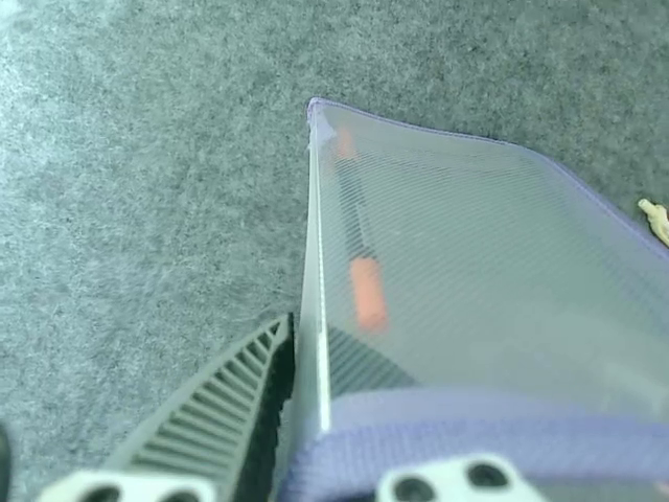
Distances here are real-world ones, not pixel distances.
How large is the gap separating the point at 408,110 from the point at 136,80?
0.412ft

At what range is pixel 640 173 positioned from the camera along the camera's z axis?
248 mm

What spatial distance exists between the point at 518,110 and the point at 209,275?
17.4 cm

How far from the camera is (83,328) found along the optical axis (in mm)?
242

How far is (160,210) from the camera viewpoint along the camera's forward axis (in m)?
0.23

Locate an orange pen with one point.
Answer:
(365, 288)

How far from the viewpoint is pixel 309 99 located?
0.735 feet

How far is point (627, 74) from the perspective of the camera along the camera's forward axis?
23.2 cm

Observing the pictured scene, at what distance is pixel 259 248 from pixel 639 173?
0.20 meters

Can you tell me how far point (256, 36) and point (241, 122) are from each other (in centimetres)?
3.8

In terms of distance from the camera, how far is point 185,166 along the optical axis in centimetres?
22.6

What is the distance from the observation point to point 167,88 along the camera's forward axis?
8.50 inches

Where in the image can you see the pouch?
(470, 272)

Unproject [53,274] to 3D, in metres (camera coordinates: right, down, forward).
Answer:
(-0.134, 0.014, 0.234)

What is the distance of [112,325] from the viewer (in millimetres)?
243

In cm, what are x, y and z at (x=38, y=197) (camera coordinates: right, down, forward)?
(-13.5, -2.3, 22.4)
